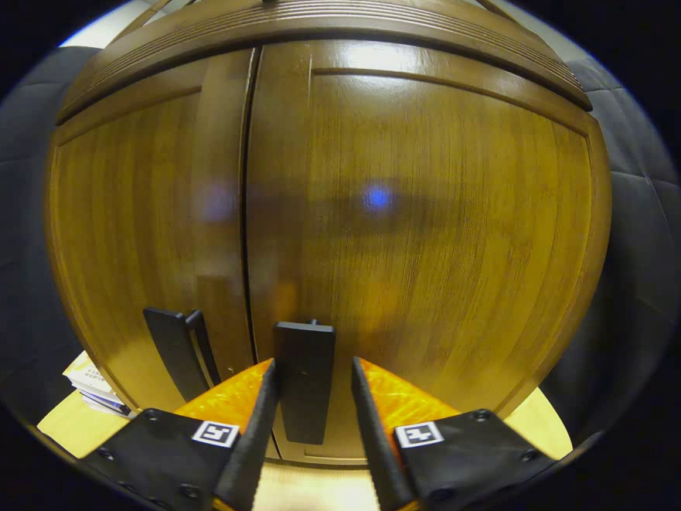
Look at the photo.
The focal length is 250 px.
Is the spot at (217, 134) or is the spot at (259, 354) the farther one from the camera? Use a full sentence.
As for the spot at (217, 134) and the spot at (259, 354), the farther away is the spot at (259, 354).

Where along the depth axis is the spot at (145, 128), counting from the camera? Use a full sentence.
The depth of the spot at (145, 128) is 10.3 cm.

depth check: the spot at (469, 161) vs the spot at (192, 409), which is farther
Use a full sentence.
In terms of distance to the camera, between the spot at (469, 161) and the spot at (192, 409) the larger belongs to the spot at (469, 161).

How far does the spot at (216, 279) lie from the point of view of this shot? Use a full sentence.
The spot at (216, 279) sits 13.4 cm from the camera.

How far from the spot at (217, 134) is the spot at (469, 161)? Use a full sentence.
Going straight from the spot at (469, 161) to the spot at (217, 134) covers 13.6 cm.

What's the camera's distance to the spot at (259, 229)? Use a full sentence.
The camera sees the spot at (259, 229) at a depth of 12.4 cm.

